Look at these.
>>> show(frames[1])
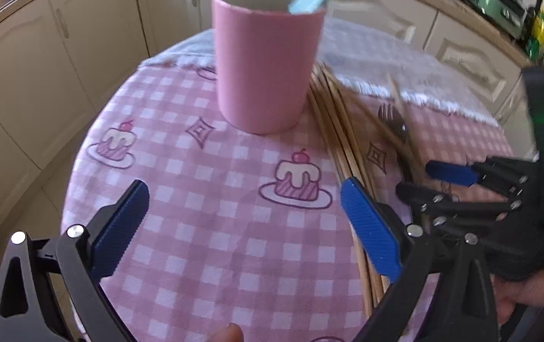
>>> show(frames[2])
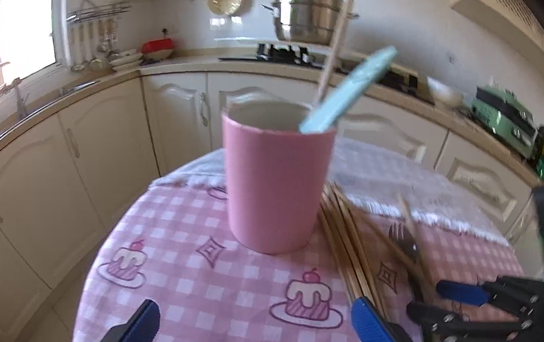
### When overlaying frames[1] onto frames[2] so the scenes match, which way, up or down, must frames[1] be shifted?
down

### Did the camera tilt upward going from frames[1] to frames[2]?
yes

